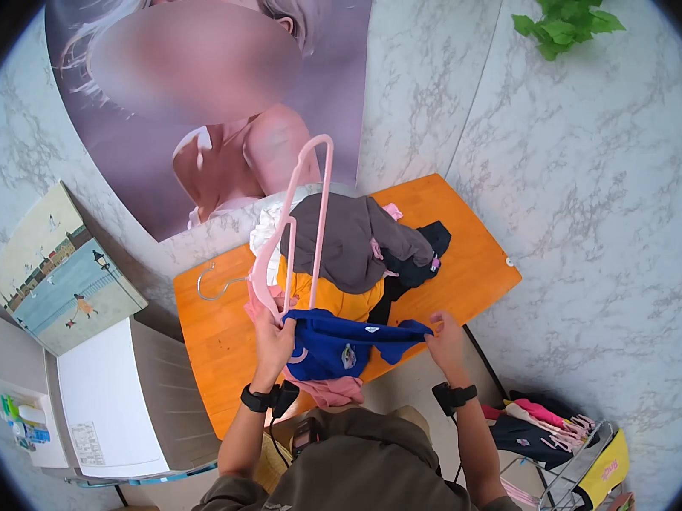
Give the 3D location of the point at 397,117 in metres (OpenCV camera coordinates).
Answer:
(0.176, -0.445, 0.744)

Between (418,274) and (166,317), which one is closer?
(418,274)

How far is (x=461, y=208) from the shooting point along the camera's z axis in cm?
98.3

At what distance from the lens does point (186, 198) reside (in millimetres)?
619

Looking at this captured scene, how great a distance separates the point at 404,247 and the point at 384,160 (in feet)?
1.119

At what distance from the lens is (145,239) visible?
0.636m

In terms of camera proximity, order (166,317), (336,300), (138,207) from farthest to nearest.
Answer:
(166,317)
(336,300)
(138,207)

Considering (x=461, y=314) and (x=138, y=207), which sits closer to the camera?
(x=138, y=207)

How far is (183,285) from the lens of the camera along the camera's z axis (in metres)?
0.791

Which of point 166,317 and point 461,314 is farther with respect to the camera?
point 166,317

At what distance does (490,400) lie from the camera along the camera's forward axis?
1.105 m

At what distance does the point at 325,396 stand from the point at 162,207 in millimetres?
675

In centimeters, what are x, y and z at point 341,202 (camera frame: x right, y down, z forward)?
(0.0, -15.4, 75.3)

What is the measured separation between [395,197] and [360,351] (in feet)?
2.013

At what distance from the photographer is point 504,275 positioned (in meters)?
0.823

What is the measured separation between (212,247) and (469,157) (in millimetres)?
1066

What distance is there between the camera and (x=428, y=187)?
103.5 centimetres

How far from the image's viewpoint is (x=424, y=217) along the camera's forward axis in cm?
94.9

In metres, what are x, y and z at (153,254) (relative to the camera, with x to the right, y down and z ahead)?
(-0.614, -0.007, 0.699)

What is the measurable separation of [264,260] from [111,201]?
533mm

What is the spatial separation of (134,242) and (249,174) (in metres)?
0.418

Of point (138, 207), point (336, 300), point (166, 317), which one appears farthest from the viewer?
point (166, 317)

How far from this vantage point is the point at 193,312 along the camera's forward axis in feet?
2.445
